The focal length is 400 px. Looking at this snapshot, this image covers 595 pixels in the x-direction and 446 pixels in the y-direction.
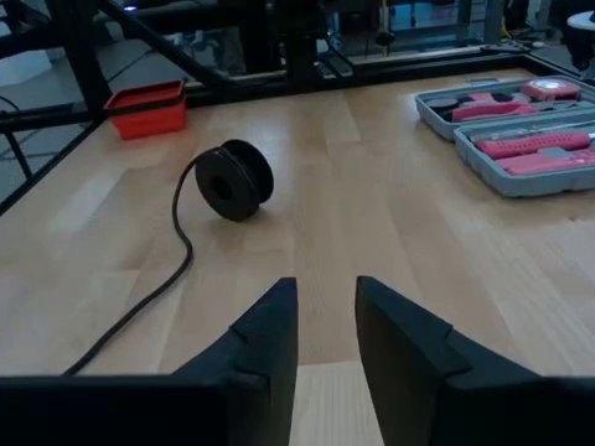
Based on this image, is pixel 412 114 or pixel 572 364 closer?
pixel 572 364

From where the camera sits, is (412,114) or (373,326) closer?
(373,326)

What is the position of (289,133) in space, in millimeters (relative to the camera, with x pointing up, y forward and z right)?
(124, 554, -12)

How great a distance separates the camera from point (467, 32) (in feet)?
9.805

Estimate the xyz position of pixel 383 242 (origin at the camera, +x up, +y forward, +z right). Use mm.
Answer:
(-16, 331, 70)

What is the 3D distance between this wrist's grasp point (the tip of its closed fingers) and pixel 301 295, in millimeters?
183

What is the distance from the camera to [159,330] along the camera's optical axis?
0.906ft

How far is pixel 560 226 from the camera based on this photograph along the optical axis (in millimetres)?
322

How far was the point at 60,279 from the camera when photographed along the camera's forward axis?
0.336 metres

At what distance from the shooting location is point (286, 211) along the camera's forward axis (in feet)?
1.266

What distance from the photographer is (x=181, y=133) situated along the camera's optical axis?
605mm

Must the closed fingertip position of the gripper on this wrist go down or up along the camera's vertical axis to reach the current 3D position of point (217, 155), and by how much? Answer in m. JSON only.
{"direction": "up", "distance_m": 0.078}

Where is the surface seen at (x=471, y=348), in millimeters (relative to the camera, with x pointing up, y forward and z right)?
(-21, 67, 29)

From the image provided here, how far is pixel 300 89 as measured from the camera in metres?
0.704

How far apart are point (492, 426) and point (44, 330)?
32.3cm

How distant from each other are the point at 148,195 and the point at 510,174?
368 millimetres

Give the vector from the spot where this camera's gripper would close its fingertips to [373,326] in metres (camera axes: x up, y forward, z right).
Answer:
(-0.004, -0.021, 0.008)

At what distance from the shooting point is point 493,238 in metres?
0.318

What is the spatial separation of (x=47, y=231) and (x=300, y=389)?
32.7 cm

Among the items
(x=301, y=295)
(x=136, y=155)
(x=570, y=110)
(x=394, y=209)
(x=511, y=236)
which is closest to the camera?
(x=301, y=295)

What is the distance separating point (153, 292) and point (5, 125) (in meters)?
0.647

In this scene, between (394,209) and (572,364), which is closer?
(572,364)

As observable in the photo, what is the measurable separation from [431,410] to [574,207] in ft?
1.153

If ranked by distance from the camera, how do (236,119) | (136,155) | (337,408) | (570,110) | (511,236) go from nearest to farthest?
(337,408), (511,236), (570,110), (136,155), (236,119)

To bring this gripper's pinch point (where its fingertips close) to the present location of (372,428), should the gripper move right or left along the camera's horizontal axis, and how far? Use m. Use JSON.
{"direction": "right", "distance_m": 0.030}

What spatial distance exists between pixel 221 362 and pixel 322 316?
0.217 m

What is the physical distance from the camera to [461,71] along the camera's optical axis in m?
0.695
